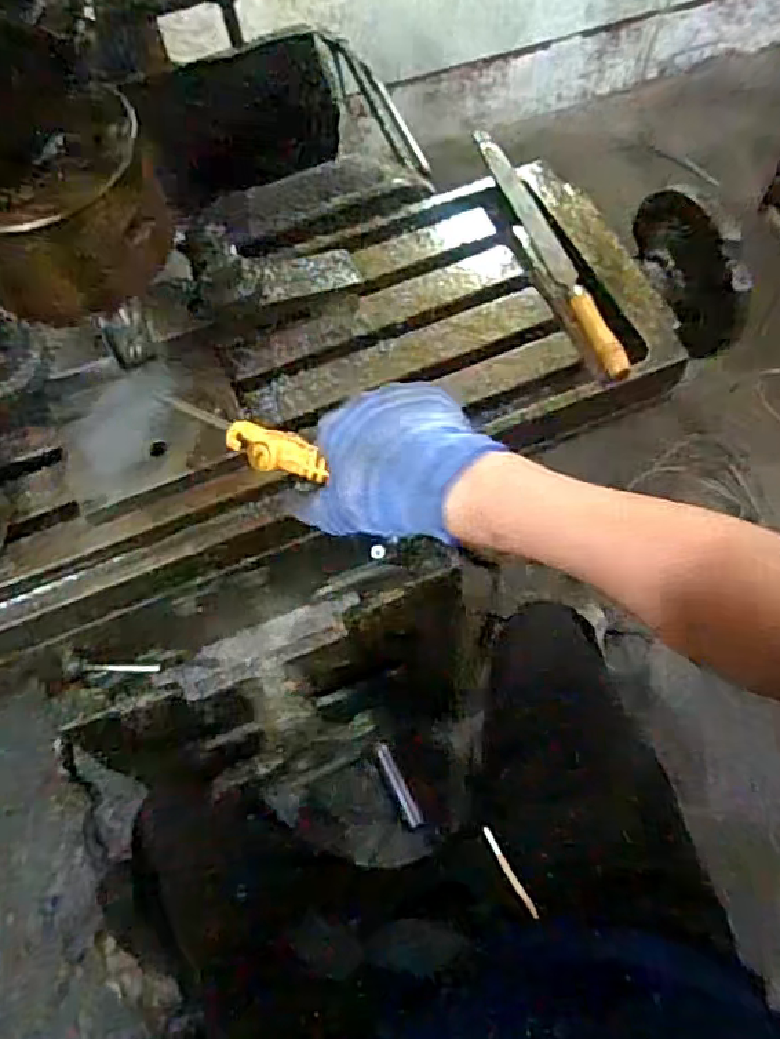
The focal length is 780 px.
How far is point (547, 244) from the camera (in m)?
0.64
